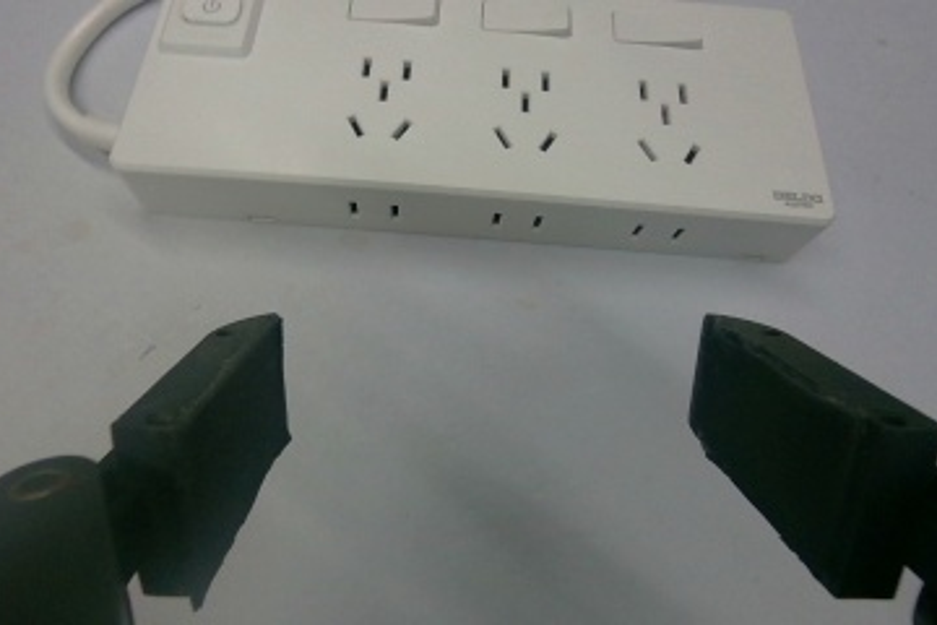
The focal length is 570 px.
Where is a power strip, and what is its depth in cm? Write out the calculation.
Pixel: (589, 123)
Opposite edges: (136, 86), (816, 138)
Apparent span = sqrt((816 - 136)^2 + (138 - 86)^2) = 682 px
Physical span ≈ 21.1 cm
Distance from the camera = focal length * physical span / apparent span = 570 * 21.1 / 682 = 17.6 cm
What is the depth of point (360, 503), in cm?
15.3
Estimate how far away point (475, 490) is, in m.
0.156
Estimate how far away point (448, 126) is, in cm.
17.1
